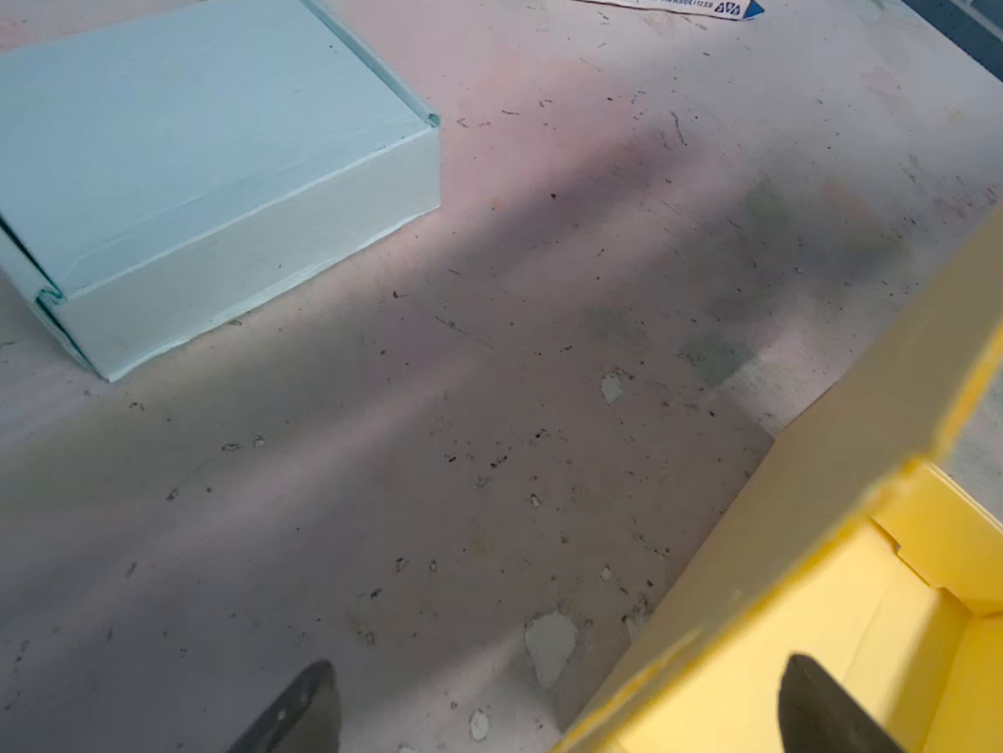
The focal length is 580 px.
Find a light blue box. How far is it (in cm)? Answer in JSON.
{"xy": [170, 161], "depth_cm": 20.6}
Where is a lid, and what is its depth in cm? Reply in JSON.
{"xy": [124, 136], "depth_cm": 20.6}
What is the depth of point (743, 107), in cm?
40.1
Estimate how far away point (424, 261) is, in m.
0.265
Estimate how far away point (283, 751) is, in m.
0.073
